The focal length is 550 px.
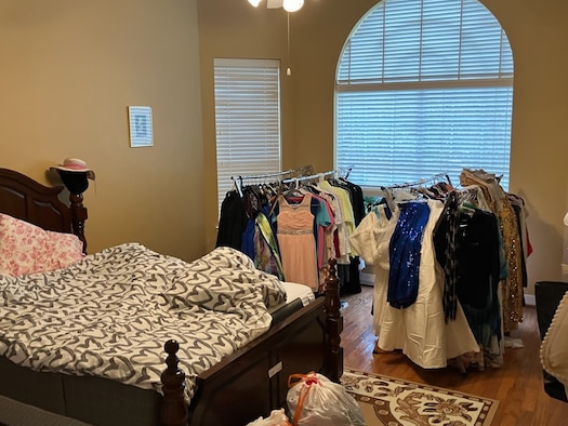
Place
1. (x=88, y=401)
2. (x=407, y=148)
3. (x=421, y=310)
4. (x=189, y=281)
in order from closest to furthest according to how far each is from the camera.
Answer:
(x=88, y=401)
(x=189, y=281)
(x=421, y=310)
(x=407, y=148)

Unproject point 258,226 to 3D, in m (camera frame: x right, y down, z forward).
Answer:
(-0.20, 0.10, 4.20)

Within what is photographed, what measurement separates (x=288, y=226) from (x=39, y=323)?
7.08ft

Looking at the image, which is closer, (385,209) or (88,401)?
(88,401)

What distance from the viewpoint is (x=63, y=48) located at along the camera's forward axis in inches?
152

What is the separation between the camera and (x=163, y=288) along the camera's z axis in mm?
2943

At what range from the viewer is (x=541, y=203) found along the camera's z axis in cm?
451

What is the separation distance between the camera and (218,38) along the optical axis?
5.15 meters

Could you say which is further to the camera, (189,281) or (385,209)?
(385,209)

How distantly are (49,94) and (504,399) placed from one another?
3.48 m

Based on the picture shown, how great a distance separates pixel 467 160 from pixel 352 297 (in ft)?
5.25

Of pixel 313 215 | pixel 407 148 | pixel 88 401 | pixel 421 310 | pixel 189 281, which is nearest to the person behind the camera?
pixel 88 401

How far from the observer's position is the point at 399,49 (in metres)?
5.08

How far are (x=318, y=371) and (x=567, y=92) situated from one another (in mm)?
3037

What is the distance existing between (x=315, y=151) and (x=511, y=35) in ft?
6.67

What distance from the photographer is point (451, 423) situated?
2.91 meters

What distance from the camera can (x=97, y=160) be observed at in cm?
418

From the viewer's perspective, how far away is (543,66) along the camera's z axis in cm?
438

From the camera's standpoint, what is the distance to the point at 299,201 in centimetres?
430

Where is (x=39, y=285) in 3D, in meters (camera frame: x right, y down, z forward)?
(-1.33, 0.40, 3.02)

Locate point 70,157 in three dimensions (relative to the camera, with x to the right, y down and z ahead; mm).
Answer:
(-1528, -399, 3977)

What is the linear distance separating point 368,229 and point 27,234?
2.15 meters
